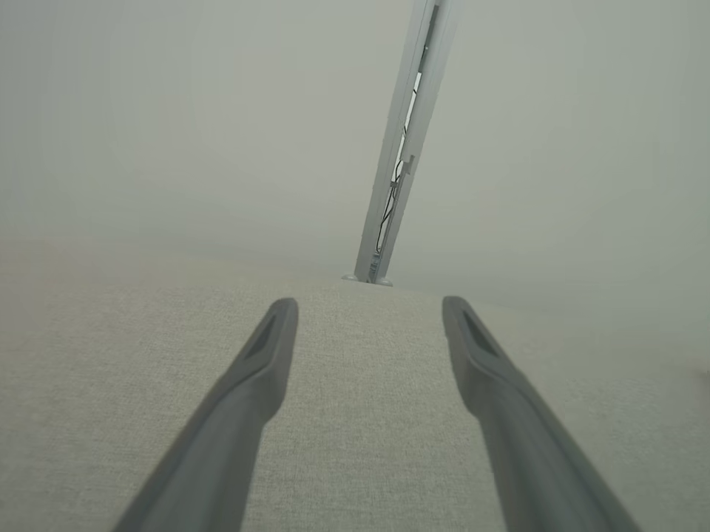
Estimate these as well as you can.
Operator: Depth reading at point x=647, y=201, in cm?
Robot: 69.7 centimetres
Operator: depth from camera for point x=55, y=426
In cm, please.
Robot: 21.3 centimetres
Operator: the camera and point x=183, y=281 less than 20 centimetres apart?
Robot: No
Operator: camera distance: point x=3, y=263 less than point x=4, y=54?
Robot: Yes
Operator: So how far away from us is point x=235, y=197 in this picture, in cm?
Robot: 67.3 centimetres
Operator: Distance of point x=586, y=83 from the lens, in cm?
Robot: 59.9 centimetres
Operator: Measure point x=647, y=201 to point x=55, y=426, straight line. In cm, please.
Robot: 93.6 centimetres
